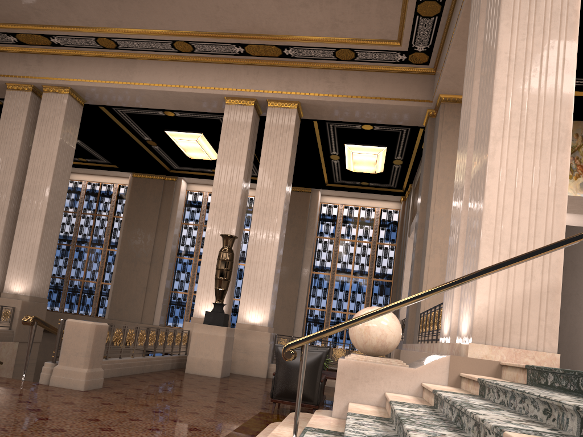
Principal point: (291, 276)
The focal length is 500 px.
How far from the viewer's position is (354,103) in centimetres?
1140

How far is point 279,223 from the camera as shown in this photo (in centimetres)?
1137

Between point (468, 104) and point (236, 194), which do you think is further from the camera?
point (236, 194)

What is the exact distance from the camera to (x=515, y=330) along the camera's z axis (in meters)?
4.29

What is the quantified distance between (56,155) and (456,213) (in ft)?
33.9

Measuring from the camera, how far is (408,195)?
1712 cm

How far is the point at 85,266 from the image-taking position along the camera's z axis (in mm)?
19764

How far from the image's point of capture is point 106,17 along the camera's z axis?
11.0m

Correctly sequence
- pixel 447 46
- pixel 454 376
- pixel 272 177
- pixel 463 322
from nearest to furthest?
1. pixel 454 376
2. pixel 463 322
3. pixel 447 46
4. pixel 272 177

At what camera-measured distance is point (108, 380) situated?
277 inches

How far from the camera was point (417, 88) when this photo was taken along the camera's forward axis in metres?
11.2

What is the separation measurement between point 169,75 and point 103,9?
1.93 meters

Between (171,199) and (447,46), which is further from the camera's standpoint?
(171,199)

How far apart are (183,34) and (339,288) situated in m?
10.2

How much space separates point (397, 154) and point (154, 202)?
31.1 ft

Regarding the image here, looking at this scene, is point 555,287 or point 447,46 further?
point 447,46

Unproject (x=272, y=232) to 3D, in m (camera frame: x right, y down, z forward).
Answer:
(-0.43, -0.99, 11.36)

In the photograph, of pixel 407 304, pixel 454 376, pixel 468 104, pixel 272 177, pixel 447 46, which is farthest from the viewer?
pixel 272 177

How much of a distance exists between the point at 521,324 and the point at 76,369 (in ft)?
16.0

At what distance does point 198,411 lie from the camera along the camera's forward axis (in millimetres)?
5563

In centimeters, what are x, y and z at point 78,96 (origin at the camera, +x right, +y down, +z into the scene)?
(-548, -462, 1290)

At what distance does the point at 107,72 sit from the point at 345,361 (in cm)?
1092

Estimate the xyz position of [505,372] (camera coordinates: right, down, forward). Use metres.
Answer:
(1.76, 0.79, 4.11)
